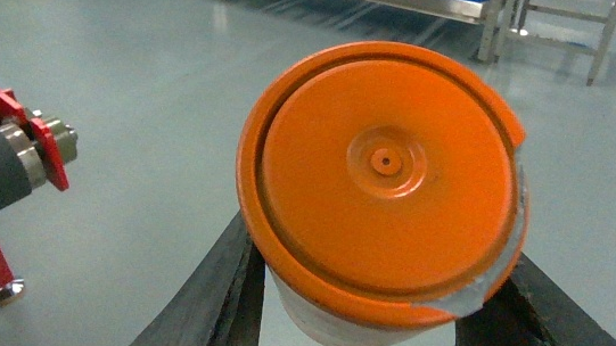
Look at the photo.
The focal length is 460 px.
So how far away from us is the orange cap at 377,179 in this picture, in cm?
Somewhere near 6.7 cm.
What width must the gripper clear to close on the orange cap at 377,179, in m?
I'd put it at 0.041 m.
